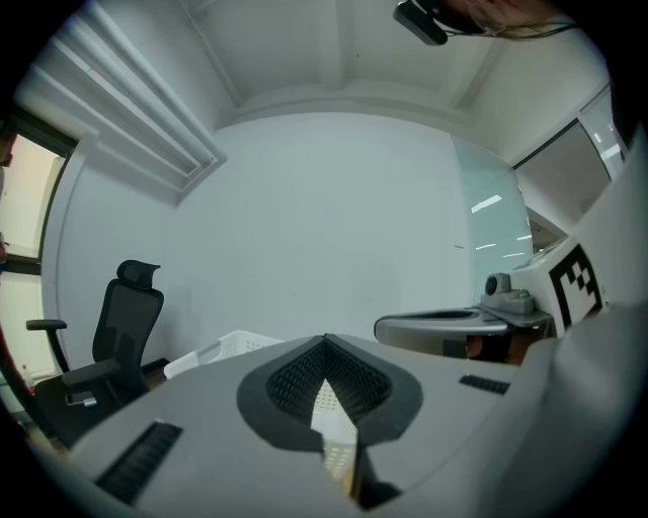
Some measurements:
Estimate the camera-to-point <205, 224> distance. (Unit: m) 0.971 meters
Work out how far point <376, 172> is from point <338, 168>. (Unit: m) 0.263 meters
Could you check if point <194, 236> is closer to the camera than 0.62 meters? no
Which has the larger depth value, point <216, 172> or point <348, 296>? point <216, 172>
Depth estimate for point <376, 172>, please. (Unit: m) 0.955 meters
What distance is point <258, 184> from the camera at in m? 0.986 meters
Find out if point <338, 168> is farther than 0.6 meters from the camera yes
